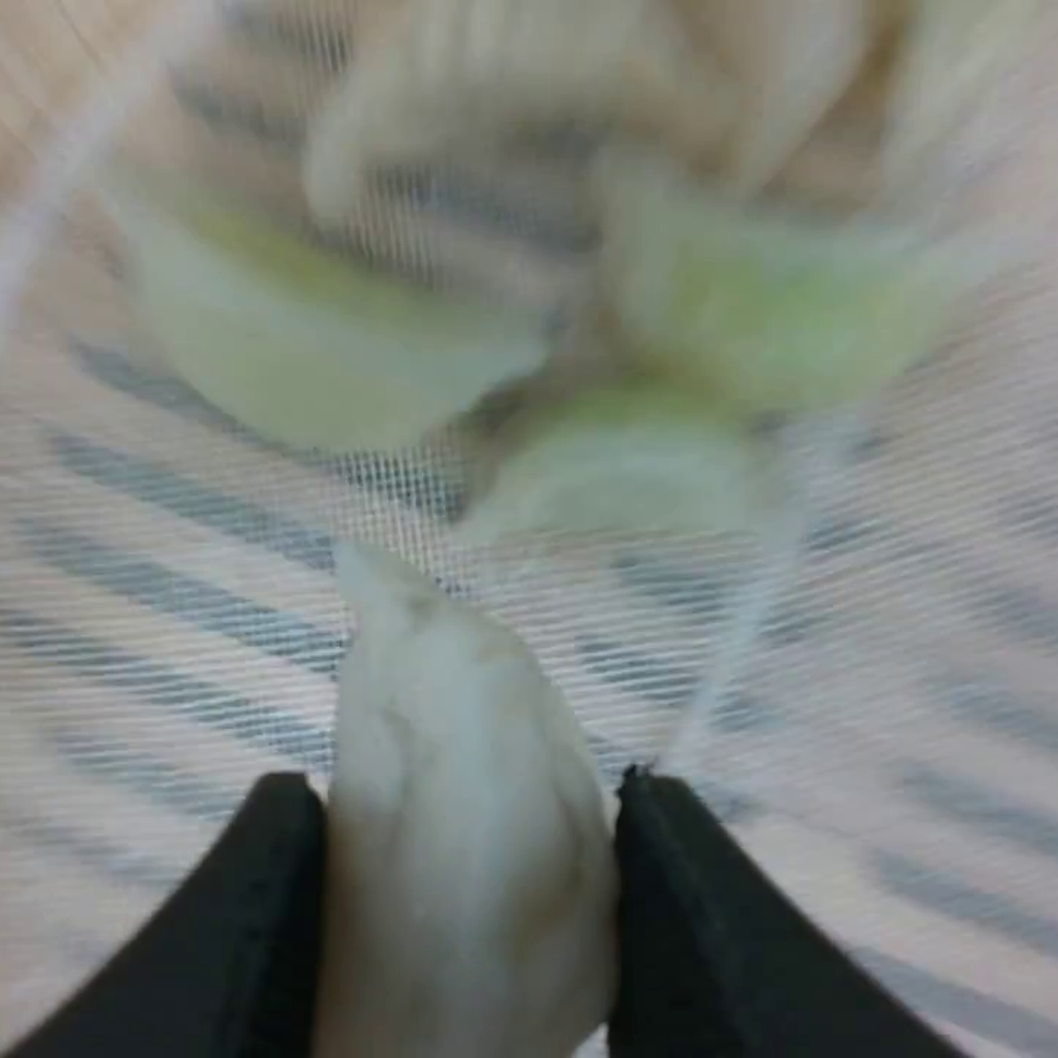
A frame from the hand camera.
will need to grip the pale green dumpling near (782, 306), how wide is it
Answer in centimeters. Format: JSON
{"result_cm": 2.6}

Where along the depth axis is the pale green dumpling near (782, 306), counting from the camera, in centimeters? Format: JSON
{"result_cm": 17.7}

